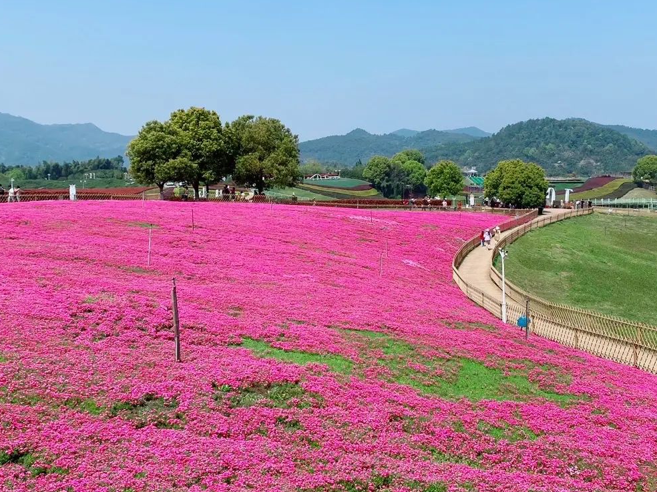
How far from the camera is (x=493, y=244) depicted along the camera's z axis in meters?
54.3

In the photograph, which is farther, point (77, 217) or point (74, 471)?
point (77, 217)

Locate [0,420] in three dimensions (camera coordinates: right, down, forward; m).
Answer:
(-6.45, 3.43, 12.05)

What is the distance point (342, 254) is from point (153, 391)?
2657cm

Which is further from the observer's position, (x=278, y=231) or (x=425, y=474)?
(x=278, y=231)

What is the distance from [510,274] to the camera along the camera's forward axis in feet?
151

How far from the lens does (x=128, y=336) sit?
17.6 meters

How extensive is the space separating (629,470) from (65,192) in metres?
61.3

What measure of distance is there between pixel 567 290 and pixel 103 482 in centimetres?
4215

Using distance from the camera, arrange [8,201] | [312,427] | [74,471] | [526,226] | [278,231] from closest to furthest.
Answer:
[74,471], [312,427], [278,231], [8,201], [526,226]

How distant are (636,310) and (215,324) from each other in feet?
115

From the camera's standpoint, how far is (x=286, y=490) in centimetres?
1087

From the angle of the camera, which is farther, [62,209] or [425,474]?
[62,209]

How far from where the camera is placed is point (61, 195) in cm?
6098

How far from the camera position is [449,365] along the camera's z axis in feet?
61.3

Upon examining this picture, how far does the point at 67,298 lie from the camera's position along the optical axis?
785 inches

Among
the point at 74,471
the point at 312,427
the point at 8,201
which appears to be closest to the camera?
the point at 74,471

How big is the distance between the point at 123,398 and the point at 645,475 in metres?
12.0

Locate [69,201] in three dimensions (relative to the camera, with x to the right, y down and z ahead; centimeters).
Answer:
(-2142, -374, 4910)

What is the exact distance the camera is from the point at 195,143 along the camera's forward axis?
256 feet

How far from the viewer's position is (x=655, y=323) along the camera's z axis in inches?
1454

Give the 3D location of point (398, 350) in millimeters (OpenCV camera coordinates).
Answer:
(2434, 3546, 19491)

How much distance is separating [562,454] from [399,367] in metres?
5.73
